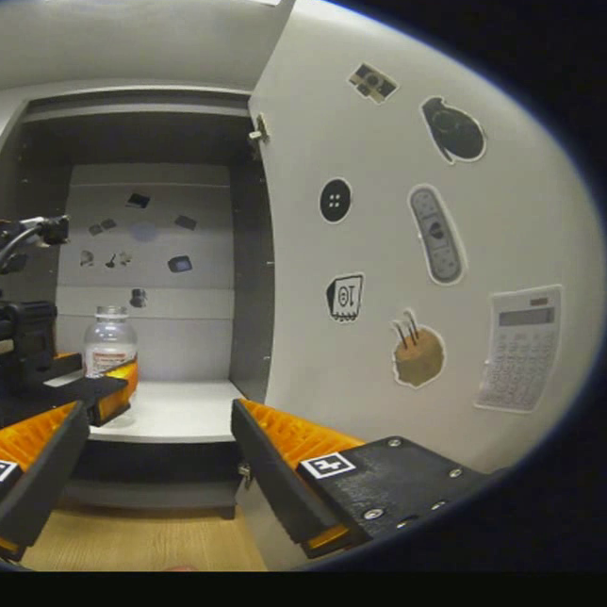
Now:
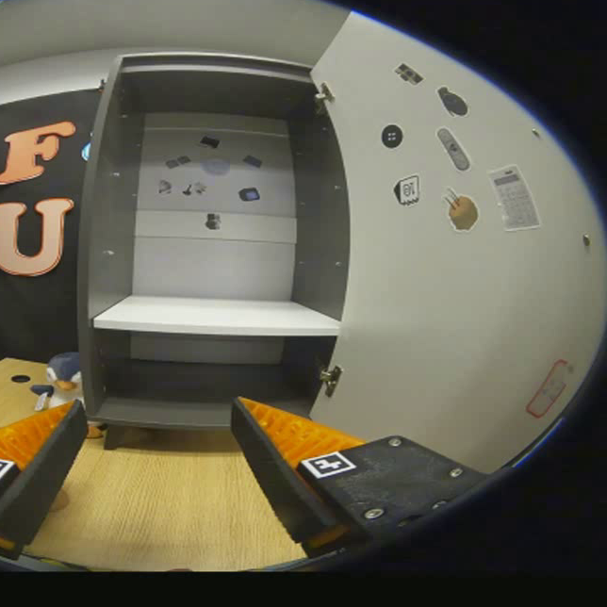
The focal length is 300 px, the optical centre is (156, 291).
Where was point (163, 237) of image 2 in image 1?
[85, 317]
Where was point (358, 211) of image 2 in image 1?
[286, 305]
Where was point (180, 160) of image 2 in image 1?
[104, 225]
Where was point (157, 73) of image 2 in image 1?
[68, 128]
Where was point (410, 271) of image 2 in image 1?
[339, 411]
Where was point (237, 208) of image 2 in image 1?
[166, 282]
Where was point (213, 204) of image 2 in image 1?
[139, 277]
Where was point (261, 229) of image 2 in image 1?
[193, 305]
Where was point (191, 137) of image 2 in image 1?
[119, 194]
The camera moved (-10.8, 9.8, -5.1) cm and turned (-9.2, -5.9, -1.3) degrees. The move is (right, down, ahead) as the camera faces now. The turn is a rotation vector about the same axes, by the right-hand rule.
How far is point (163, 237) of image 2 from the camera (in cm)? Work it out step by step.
In image 1: (85, 317)
Lens distortion: too large to triangulate
Estimated depth ≈ 71.2 cm
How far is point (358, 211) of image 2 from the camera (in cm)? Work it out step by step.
In image 1: (286, 305)
Lens distortion: too large to triangulate
Estimated depth ≈ 32.8 cm
